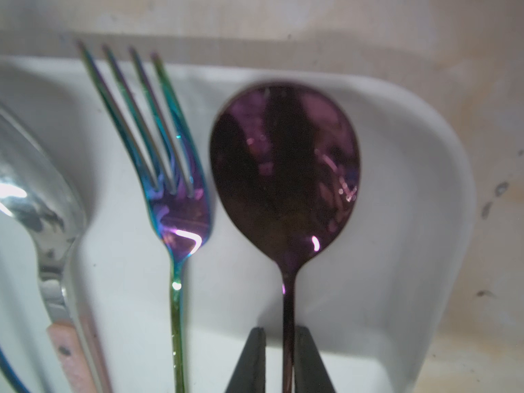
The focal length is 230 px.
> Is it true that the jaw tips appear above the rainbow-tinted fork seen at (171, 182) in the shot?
no
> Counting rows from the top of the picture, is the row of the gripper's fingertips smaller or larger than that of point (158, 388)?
smaller
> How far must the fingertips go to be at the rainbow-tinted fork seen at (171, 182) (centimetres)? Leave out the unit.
6.9
